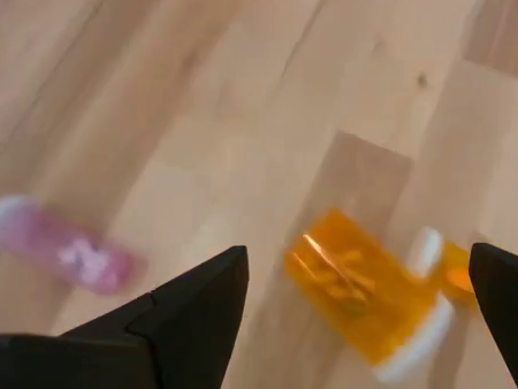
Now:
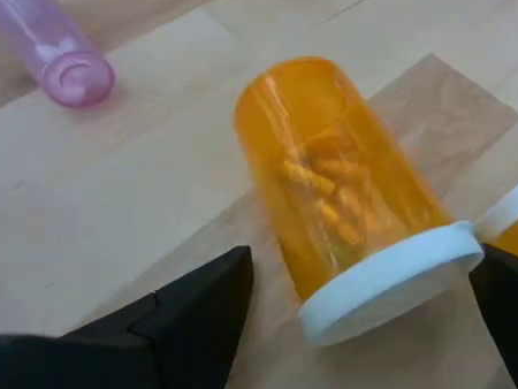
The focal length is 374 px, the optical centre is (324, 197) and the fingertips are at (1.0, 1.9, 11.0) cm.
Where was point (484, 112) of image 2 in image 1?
[388, 167]
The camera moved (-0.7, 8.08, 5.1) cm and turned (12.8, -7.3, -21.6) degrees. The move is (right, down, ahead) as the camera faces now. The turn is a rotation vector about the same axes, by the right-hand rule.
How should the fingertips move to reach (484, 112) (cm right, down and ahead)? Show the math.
Match in image 1: (388, 167)
Lens distortion: small
Without the rotation = (388, 167) rotated by (-12.8, 7.3, 21.6) degrees = (430, 286)
Disparity in y = 286 − 112 = 174 px
Pixels from centre = 286 − 197 = 89 px
Depth = (focal length × move down − pixels from centre × move ahead) / disparity = (374 × 8.08 − 89 × 5.1) / 174 = (3021.92 − 453.9) / 174 = 2568.02 / 174 = 14.8 cm
Right of the camera = (x − centre x) × depth / focal length = (484 − 324) × 14.8 / 374 = 6.3 cm
Down from the camera = (y − centre y) × depth / focal length = (112 − 197) × 14.8 / 374 = -3.4 cm
Offset = (right, down, depth) − fingertips = (6.3, -3.4, 14.8) − (1.0, 1.9, 11.0) = (5.3, -5.3, 3.8) cm
Between the fingers? no
